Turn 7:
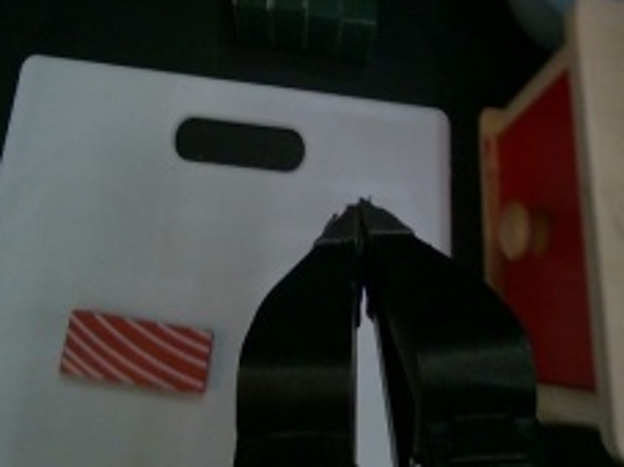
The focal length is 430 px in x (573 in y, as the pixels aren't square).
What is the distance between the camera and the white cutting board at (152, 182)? About 248 mm.
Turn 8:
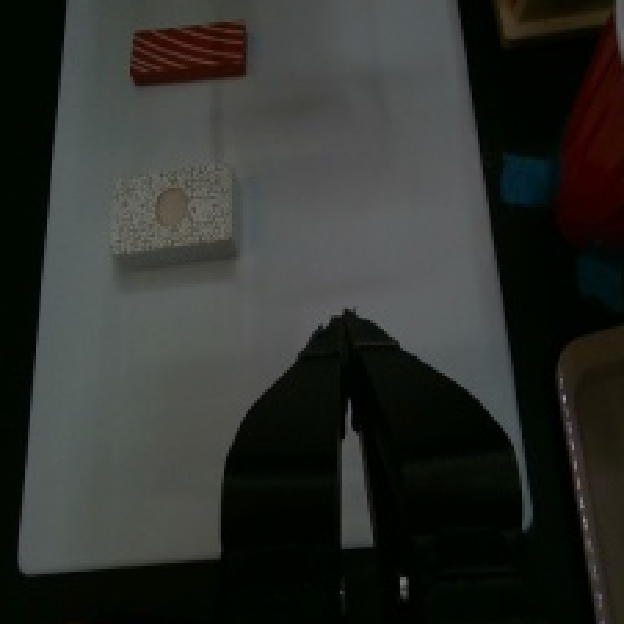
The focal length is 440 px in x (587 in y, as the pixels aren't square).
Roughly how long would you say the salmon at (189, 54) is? I'd guess 74 mm.
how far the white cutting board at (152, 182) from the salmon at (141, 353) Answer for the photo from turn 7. About 71 mm.
